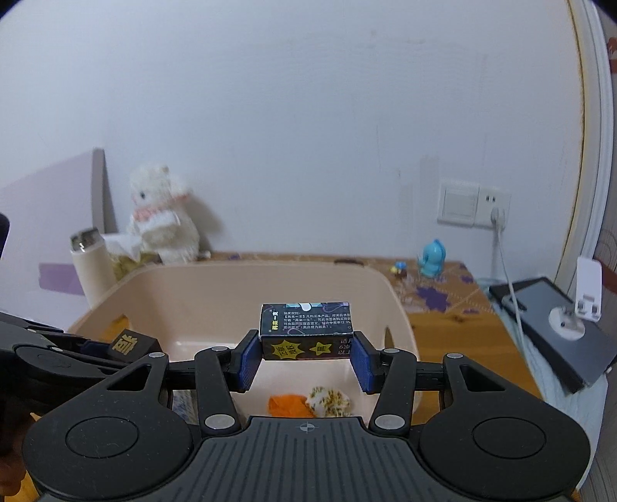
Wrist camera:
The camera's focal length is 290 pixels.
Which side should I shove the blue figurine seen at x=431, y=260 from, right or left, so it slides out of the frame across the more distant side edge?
right
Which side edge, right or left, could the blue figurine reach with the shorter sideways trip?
right
